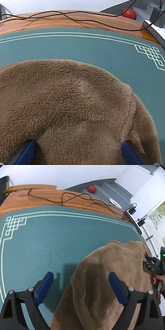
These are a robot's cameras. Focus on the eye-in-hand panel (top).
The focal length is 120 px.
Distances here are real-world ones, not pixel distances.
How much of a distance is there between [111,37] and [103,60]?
3.68 inches

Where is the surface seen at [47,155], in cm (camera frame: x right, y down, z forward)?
(-3.3, 6.5, 8.9)

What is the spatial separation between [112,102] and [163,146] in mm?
99

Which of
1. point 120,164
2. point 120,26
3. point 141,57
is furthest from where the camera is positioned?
point 120,26

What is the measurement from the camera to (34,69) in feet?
0.386

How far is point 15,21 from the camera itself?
34.7 centimetres

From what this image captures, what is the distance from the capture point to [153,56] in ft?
0.755

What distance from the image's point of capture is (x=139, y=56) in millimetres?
221

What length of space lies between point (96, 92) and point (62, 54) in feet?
0.367

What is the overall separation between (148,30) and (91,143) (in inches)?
15.55

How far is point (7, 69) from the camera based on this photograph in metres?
0.116

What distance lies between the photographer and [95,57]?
20.2 centimetres

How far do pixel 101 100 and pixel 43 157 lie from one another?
0.080 m

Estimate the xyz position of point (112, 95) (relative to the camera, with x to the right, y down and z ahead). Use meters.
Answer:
(0.030, 0.013, 0.118)

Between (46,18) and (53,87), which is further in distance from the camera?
(46,18)

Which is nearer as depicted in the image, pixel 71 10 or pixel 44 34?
pixel 44 34

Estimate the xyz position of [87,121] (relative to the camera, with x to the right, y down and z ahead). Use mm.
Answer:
(4, 37, 108)

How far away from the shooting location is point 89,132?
10.3 centimetres

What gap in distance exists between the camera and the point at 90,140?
9.9cm

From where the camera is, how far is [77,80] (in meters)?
0.119

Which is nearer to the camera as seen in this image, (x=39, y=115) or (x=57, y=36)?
(x=39, y=115)

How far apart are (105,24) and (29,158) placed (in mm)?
348

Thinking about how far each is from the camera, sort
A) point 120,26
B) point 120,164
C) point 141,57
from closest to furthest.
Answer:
1. point 120,164
2. point 141,57
3. point 120,26
